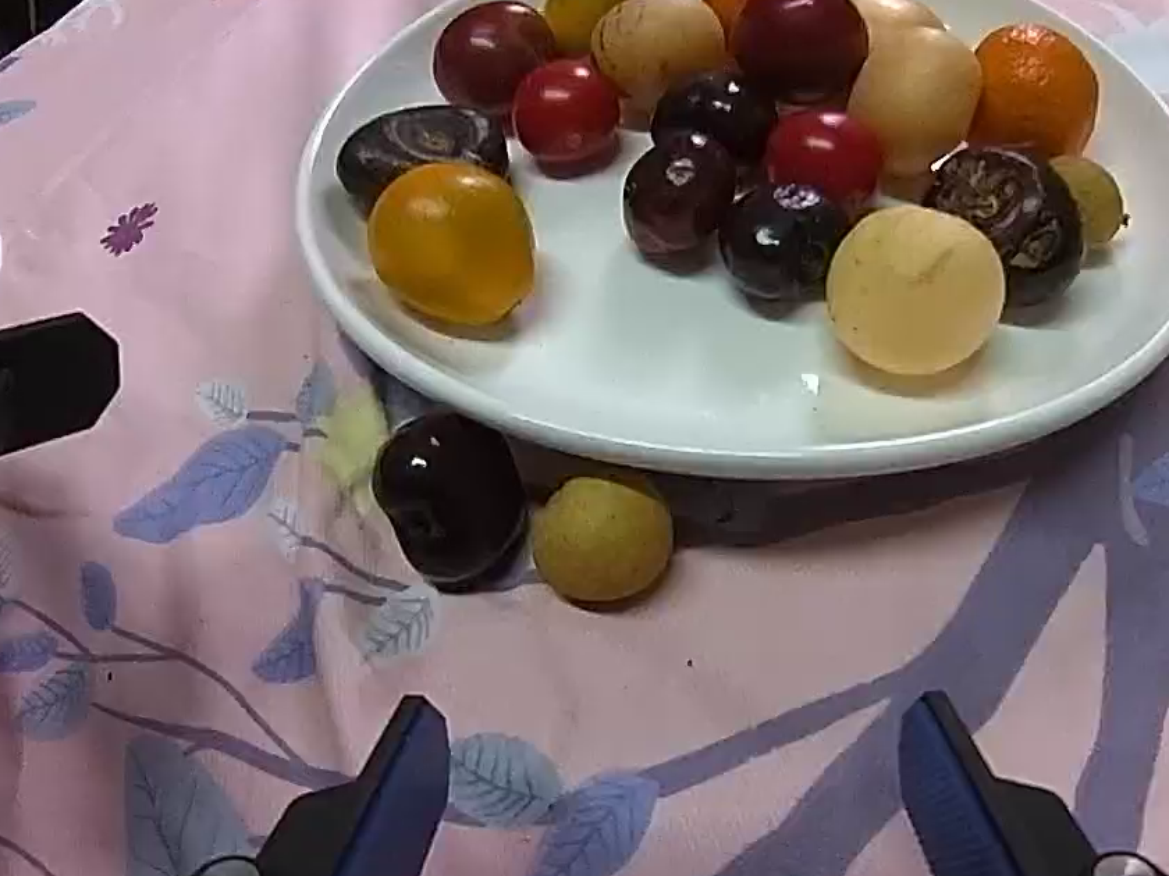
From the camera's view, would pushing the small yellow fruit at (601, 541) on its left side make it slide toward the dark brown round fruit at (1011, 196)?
Yes.
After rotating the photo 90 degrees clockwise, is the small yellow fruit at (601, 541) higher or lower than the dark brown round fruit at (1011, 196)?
Higher.
